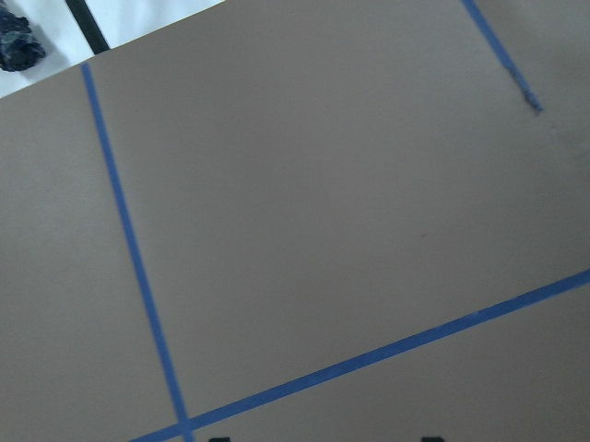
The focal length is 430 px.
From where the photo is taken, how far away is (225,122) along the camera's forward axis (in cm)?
43.2

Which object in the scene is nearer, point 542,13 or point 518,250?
point 518,250

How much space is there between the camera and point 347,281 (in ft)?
1.237

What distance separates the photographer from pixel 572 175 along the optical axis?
367 mm

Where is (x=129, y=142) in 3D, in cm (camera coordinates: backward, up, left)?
(-44.4, 8.4, 17.2)

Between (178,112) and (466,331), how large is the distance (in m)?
0.343

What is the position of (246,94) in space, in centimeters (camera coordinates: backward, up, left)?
(-43.5, 13.1, 5.0)

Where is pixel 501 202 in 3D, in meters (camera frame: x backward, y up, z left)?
(-0.372, 0.019, -0.179)

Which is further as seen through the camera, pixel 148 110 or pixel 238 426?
pixel 148 110

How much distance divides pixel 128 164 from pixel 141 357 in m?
0.191

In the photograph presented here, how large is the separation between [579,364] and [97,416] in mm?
408

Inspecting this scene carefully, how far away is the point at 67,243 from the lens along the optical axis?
0.428 meters

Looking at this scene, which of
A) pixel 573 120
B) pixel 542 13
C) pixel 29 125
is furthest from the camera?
pixel 29 125

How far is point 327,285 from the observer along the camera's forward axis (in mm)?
378

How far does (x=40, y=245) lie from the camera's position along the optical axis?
1.417 feet

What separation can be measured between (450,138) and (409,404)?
9.22 inches

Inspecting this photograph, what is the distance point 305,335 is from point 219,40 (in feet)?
1.041

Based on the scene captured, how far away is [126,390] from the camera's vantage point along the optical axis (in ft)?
1.263

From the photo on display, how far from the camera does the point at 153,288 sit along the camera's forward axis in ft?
1.322

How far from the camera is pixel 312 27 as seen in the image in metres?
0.442

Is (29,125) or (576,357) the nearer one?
(576,357)

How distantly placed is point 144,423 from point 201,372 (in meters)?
0.067

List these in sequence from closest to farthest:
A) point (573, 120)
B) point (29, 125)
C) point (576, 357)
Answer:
point (576, 357), point (573, 120), point (29, 125)
